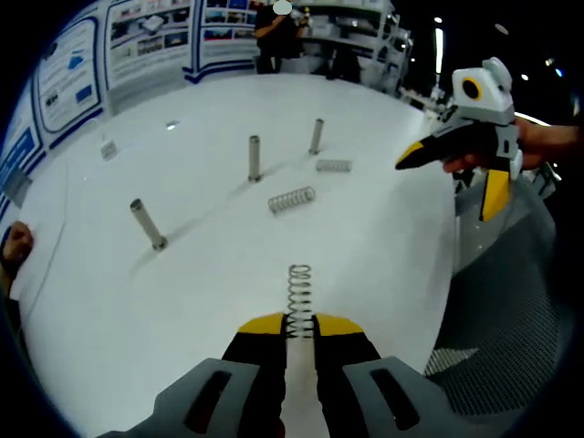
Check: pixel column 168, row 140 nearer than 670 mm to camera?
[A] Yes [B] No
[A]
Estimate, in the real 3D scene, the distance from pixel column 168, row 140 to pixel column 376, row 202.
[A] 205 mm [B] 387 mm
[B]
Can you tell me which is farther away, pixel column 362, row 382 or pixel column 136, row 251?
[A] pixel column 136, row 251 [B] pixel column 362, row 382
[A]
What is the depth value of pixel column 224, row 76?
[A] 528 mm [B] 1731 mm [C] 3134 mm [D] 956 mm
[B]
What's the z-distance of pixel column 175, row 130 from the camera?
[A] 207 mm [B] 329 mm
[B]
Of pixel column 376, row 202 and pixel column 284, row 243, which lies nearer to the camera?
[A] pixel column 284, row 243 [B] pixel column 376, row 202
[A]
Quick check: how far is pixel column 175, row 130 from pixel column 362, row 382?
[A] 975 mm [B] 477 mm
[B]
